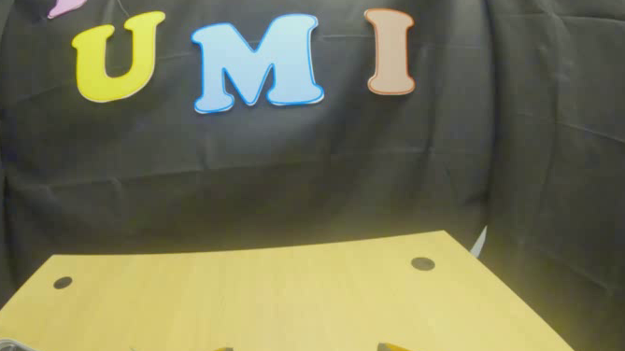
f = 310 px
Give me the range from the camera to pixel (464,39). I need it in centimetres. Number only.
83.1
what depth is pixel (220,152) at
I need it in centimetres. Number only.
77.8
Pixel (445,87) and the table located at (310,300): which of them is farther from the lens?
pixel (445,87)
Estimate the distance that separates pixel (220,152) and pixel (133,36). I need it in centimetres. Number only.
51.7
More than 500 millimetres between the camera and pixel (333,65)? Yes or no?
Yes.
